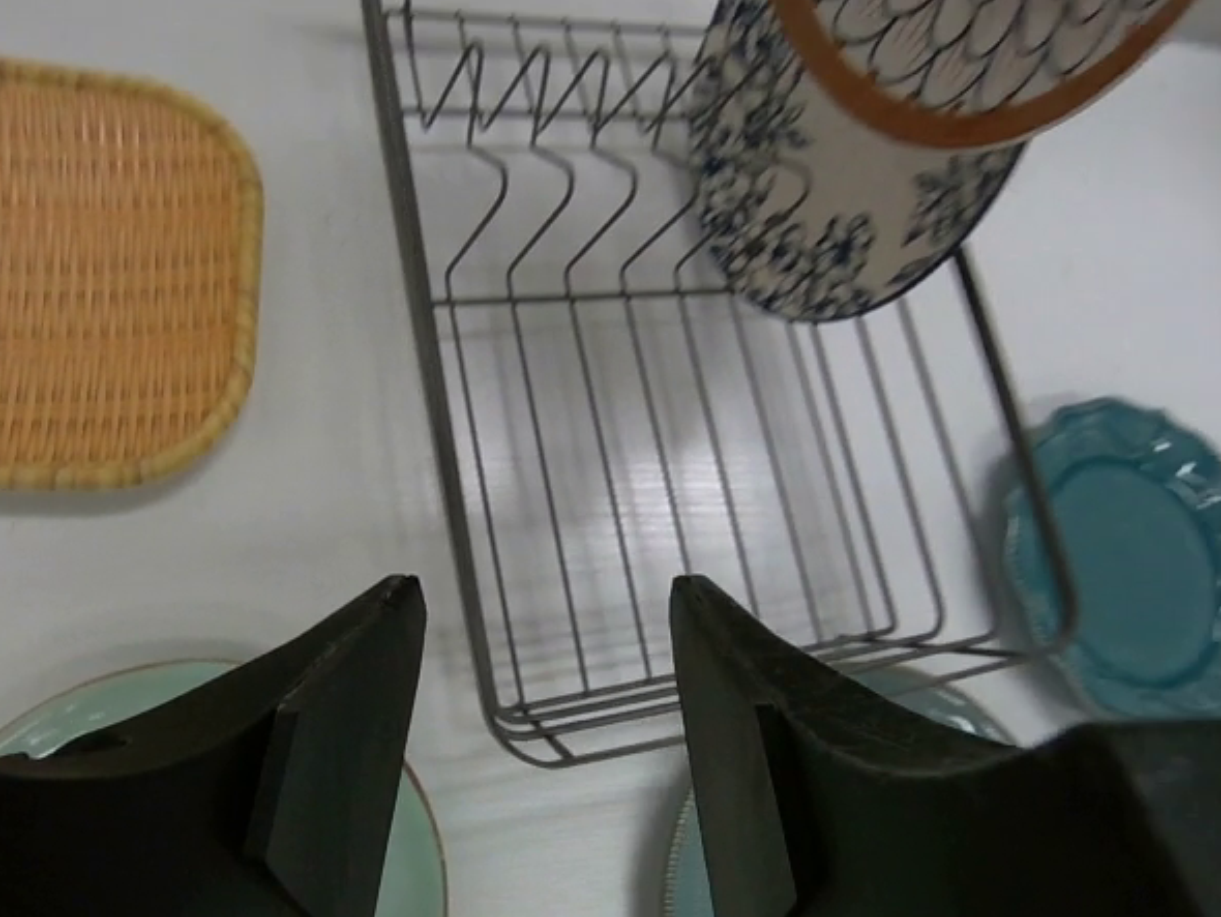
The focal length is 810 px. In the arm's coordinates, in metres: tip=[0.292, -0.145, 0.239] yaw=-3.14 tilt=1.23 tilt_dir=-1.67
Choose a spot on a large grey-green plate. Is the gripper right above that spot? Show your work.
Large grey-green plate: pixel (410, 911)
Going straight down, the gripper lands at: (424, 694)
Gap right in the image ≈ -0.001 m
Gap up in the image ≈ -0.086 m
Image right, in the arm's axes = (cos(yaw), sin(yaw)) = (cos(-3.14), sin(-3.14)) = (-1.000, -0.002)
Image up, in the arm's axes = (-sin(yaw), cos(yaw)) = (0.002, -1.000)
Move = gap right × image right + gap up × image up = -0.001 × (-1.000, -0.002) + (-0.086) × (0.002, -1.000) = (0.001, 0.086) m
Goal = tip + move = (0.292, -0.145) + (0.001, 0.086) = (0.293, -0.059) m
Length of the move = √(0.001² + 0.086²) = 0.086 m
Lined up (within 0.02 m)? 0.086 ≥ 0.02, so no
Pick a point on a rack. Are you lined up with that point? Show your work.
Rack: pixel (640, 431)
Going straight down, the gripper lands at: (424, 694)
Gap right in the image ≈ 0.101 m
Gap up in the image ≈ 0.134 m
Image right, in the arm's axes = (cos(yaw), sin(yaw)) = (cos(-3.14), sin(-3.14)) = (-1.000, -0.002)
Image up, in the arm's axes = (-sin(yaw), cos(yaw)) = (0.002, -1.000)
Move = gap right × image right + gap up × image up = 0.101 × (-1.000, -0.002) + 0.134 × (0.002, -1.000) = (-0.101, -0.134) m
Goal = tip + move = (0.292, -0.145) + (-0.101, -0.134) = (0.191, -0.279) m
Length of the move = √((-0.101)² + (-0.134)²) = 0.168 m
Lined up (within 0.02 m)? 0.168 ≥ 0.02, so no
